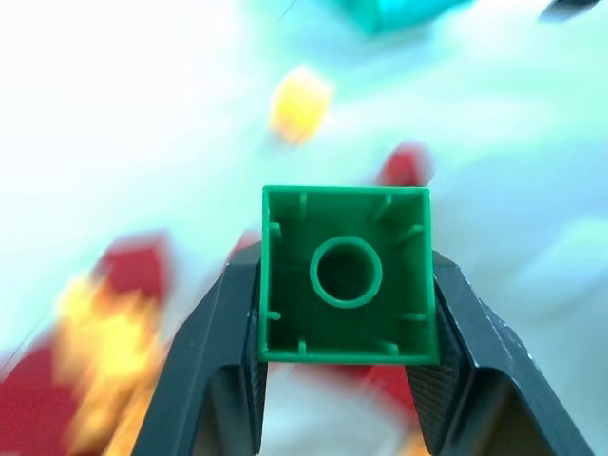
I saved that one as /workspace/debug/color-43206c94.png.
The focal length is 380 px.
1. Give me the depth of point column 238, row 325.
about 6.2 centimeters
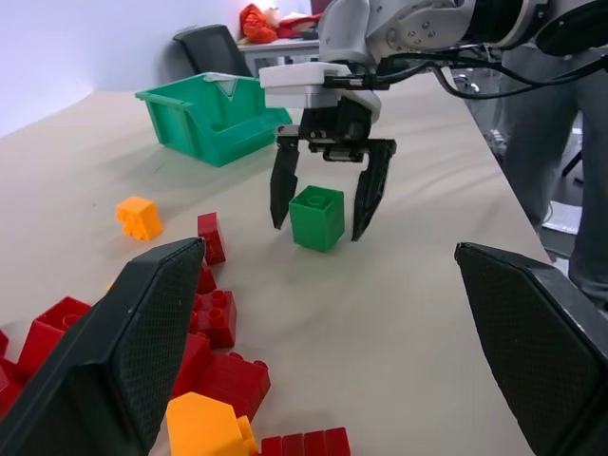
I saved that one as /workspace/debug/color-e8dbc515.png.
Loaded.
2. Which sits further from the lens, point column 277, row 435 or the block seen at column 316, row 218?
the block seen at column 316, row 218
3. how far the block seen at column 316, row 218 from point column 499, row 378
about 21.1 centimeters
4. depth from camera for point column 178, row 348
about 8.1 centimeters
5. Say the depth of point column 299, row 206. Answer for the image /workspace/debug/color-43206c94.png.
about 7.4 centimeters
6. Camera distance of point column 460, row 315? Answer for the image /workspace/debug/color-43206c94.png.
about 6.4 centimeters
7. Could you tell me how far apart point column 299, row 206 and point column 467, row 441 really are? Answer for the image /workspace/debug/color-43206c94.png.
about 5.1 centimeters
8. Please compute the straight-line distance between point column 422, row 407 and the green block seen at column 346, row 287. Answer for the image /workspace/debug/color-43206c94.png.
about 2.8 centimeters
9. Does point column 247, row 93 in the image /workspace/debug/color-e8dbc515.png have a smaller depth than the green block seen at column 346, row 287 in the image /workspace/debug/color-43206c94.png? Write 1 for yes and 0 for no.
0
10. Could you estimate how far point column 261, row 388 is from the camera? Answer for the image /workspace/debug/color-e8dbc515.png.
about 18.9 centimeters
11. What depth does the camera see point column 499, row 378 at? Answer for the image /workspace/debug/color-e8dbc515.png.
about 8.1 centimeters
